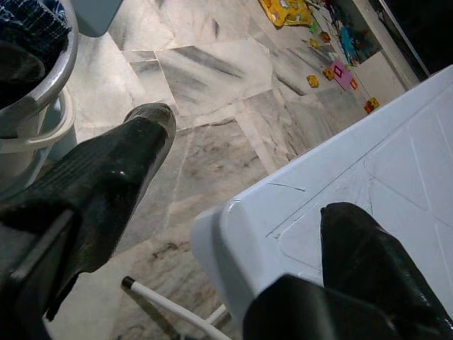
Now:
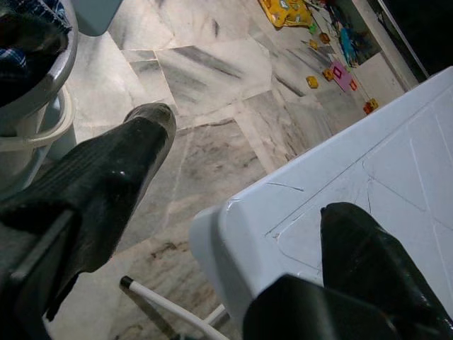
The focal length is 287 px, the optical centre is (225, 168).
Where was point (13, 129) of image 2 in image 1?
[14, 131]
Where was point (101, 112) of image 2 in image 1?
[102, 112]
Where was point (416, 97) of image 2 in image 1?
[417, 96]
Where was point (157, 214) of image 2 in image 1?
[158, 215]
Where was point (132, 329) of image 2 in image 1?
[134, 329]
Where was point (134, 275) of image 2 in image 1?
[136, 276]
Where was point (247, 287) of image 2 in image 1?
[248, 287]
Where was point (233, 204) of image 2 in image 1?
[235, 205]
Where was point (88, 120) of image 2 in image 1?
[88, 121]
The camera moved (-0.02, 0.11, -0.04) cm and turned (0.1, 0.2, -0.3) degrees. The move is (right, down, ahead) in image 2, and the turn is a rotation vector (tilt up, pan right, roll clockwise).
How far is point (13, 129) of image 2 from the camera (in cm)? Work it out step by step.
In image 1: (14, 131)
Lens distortion: small
With the camera's turn undone = (14, 131) rotated by (-0.1, -0.2, 0.3) degrees = (13, 130)
Shift in y = 130 - 129 = 1 px, too small to triangulate
Depth by eye ≈ 28.7 cm
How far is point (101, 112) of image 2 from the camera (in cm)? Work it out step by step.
In image 1: (102, 112)
Lens distortion: small
With the camera's turn undone = (102, 112) rotated by (-0.1, -0.2, 0.3) degrees = (101, 112)
Shift in x = 101 - 101 = 0 px, too small to triangulate
Depth by eye ≈ 88.4 cm
